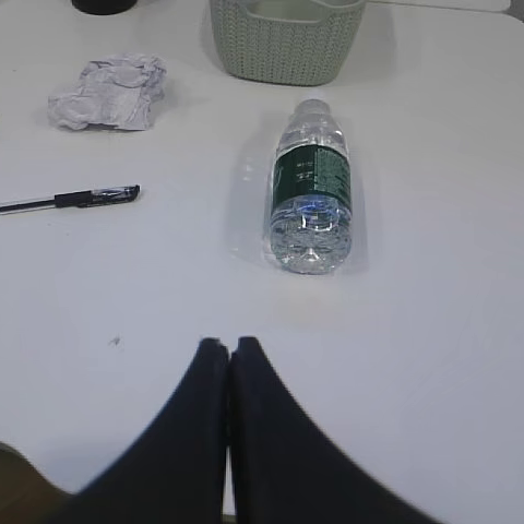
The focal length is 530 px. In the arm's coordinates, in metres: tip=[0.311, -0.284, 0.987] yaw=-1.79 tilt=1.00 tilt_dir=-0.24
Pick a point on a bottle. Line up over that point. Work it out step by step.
Bottle: at (310, 202)
Going straight down, the gripper lands at: (206, 498)
Error right in the image ≈ 0.070 m
Error up in the image ≈ 0.182 m
Image right, in the arm's axes = (cos(yaw), sin(yaw)) = (cos(-1.79), sin(-1.79)) = (-0.217, -0.976)
Image up, in the arm's axes = (-sin(yaw), cos(yaw)) = (0.976, -0.217)
Move = error right × image right + error up × image up = 0.070 × (-0.217, -0.976) + 0.182 × (0.976, -0.217) = (0.162, -0.108) m
New position = tip + move = (0.311, -0.284) + (0.162, -0.108) = (0.473, -0.392) m
Length of the move = √(0.162² + (-0.108)²) = 0.195 m
Lined up to begin with (within 0.02 m)? 0.195 ≥ 0.02, so no
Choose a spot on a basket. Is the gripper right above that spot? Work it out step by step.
Basket: at (293, 43)
Going straight down, the gripper lands at: (206, 498)
Error right in the image ≈ 0.077 m
Error up in the image ≈ 0.387 m
Image right, in the arm's axes = (cos(yaw), sin(yaw)) = (cos(-1.79), sin(-1.79)) = (-0.217, -0.976)
Image up, in the arm's axes = (-sin(yaw), cos(yaw)) = (0.976, -0.217)
Move = error right × image right + error up × image up = 0.077 × (-0.217, -0.976) + 0.387 × (0.976, -0.217) = (0.361, -0.159) m
New position = tip + move = (0.311, -0.284) + (0.361, -0.159) = (0.672, -0.443) m
Length of the move = √(0.361² + (-0.159)²) = 0.394 m
Lined up (within 0.02 m)? 0.394 ≥ 0.02, so no
